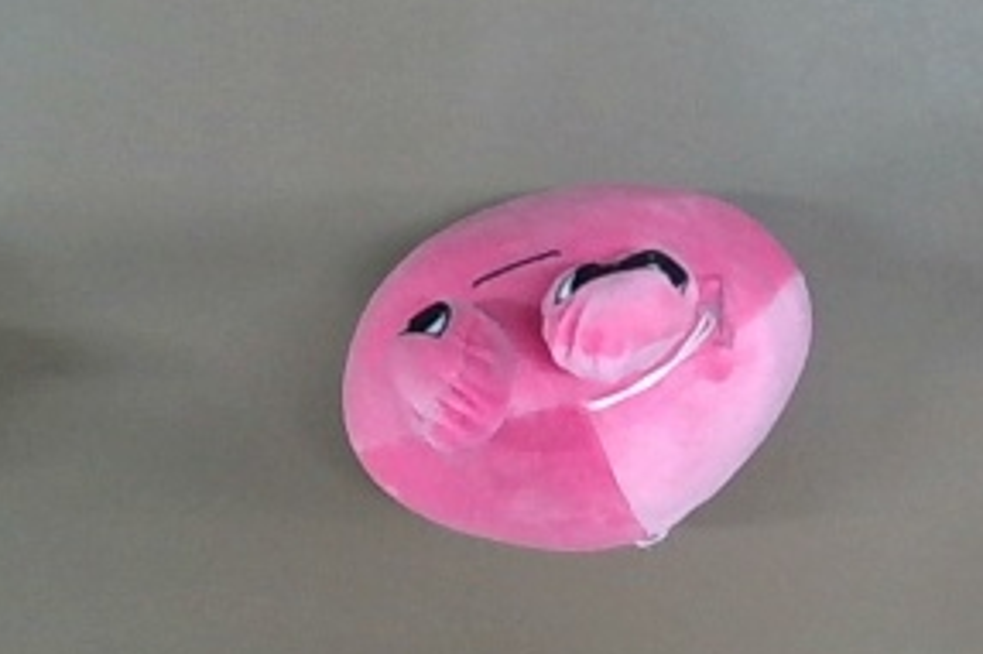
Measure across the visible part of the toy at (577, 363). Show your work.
Actual span ≈ 14.1 cm
Endpoints: (577, 190), (577, 549)
Span in the image = 549 - 190 = 359 px
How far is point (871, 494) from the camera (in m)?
0.624
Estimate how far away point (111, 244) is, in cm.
61.1
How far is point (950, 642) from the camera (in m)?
0.634
